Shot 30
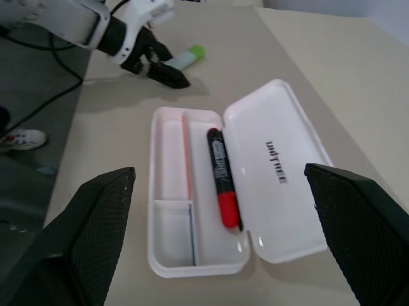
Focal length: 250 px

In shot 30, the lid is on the right.
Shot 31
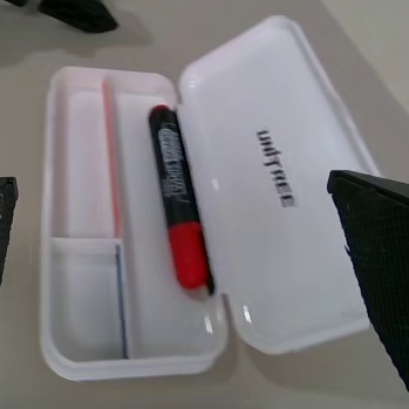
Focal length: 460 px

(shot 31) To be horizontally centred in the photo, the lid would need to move left.
